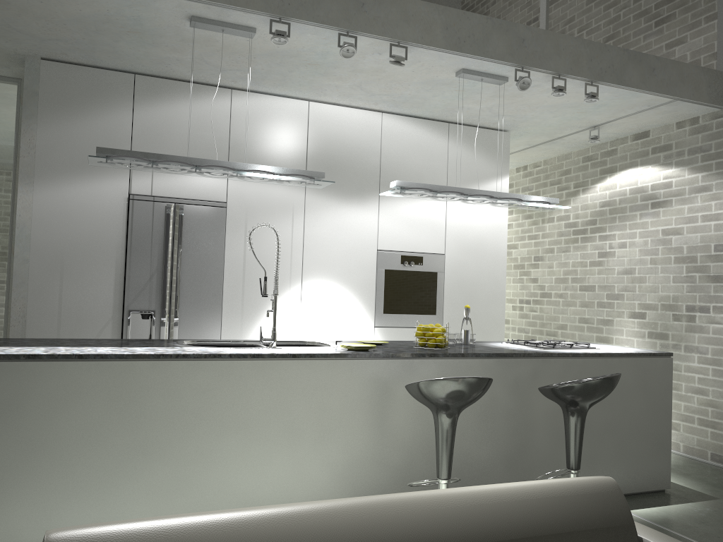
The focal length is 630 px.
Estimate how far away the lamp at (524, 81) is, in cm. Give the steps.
Edge pixels: (523, 68), (523, 91)
Actual size ~ 16.2 cm
Size in pixels = 91 - 68 = 23 px
Distance from the camera = focal length * actual size / size in pixels = 630 * 16.2 / 23 = 443.7 cm
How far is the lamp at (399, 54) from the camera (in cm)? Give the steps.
Edge pixels: (398, 43), (398, 65)
Actual size ~ 14.9 cm
Size in pixels = 65 - 43 = 22 px
Distance from the camera = focal length * actual size / size in pixels = 630 * 14.9 / 22 = 426.7 cm
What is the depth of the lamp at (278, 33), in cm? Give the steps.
Edge pixels: (279, 19), (279, 45)
Actual size ~ 15.8 cm
Size in pixels = 45 - 19 = 26 px
Distance from the camera = focal length * actual size / size in pixels = 630 * 15.8 / 26 = 382.8 cm
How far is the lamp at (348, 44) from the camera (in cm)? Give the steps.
Edge pixels: (347, 33), (347, 58)
Actual size ~ 16.4 cm
Size in pixels = 58 - 33 = 25 px
Distance from the camera = focal length * actual size / size in pixels = 630 * 16.4 / 25 = 413.3 cm
